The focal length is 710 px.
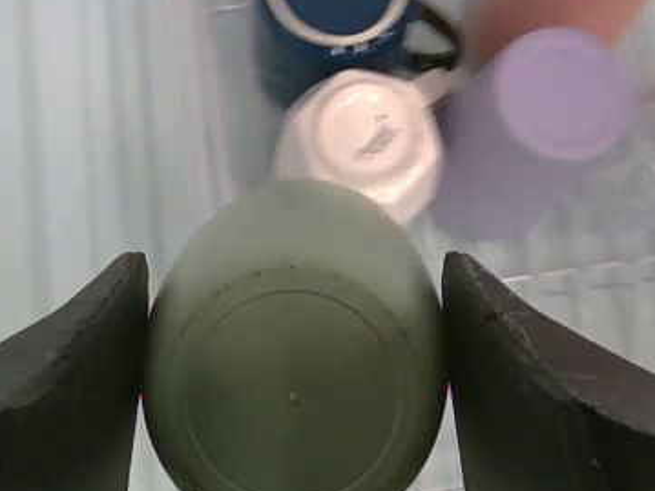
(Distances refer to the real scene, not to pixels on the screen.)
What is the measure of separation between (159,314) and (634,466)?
8.5cm

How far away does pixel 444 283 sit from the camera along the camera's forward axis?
146 millimetres

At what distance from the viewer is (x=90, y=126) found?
17.00 inches

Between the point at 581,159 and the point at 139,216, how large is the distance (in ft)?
0.837

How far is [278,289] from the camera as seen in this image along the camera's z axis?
11.9 centimetres

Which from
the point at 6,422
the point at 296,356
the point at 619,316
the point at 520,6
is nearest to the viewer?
the point at 6,422

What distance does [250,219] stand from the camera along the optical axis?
13.4 centimetres

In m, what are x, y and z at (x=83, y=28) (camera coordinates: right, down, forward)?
(-0.156, -0.139, 0.441)

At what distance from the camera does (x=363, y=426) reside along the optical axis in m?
0.122

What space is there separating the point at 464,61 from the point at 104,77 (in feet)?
0.755

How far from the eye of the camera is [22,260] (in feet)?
1.371

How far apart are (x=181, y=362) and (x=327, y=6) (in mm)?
269

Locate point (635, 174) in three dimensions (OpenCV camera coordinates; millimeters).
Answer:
(160, -37, 370)

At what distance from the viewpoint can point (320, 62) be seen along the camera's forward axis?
1.144ft

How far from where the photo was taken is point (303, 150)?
30.7 centimetres

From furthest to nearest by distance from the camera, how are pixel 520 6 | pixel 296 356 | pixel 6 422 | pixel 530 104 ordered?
pixel 520 6, pixel 530 104, pixel 296 356, pixel 6 422

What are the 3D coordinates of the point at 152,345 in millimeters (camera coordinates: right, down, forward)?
(-31, 17, 125)

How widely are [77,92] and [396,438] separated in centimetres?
37.6

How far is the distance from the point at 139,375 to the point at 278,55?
10.30 inches

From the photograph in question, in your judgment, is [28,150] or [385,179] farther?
[28,150]

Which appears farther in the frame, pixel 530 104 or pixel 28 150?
pixel 28 150

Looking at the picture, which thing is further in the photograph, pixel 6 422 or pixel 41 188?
pixel 41 188

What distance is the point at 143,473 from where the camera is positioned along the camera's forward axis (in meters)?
0.408
